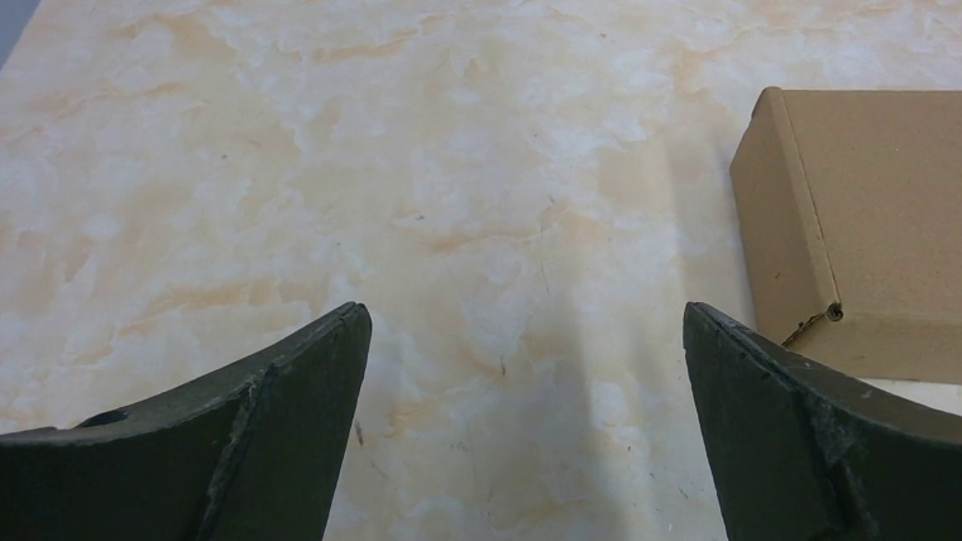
* **gripper advance needed to reach the cardboard at [891, 182]:** 5.0 centimetres
* **TCP lateral offset to the cardboard at [891, 182]:** 12.1 centimetres to the right
